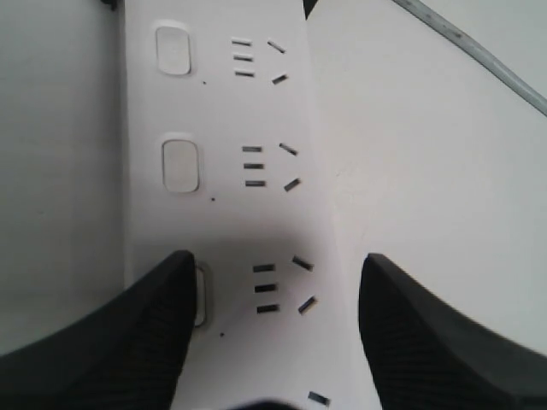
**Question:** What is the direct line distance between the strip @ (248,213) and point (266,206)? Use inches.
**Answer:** 0.3 in

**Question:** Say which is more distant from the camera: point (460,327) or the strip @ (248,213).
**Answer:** the strip @ (248,213)

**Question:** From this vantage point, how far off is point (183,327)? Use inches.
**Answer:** 4.2 in

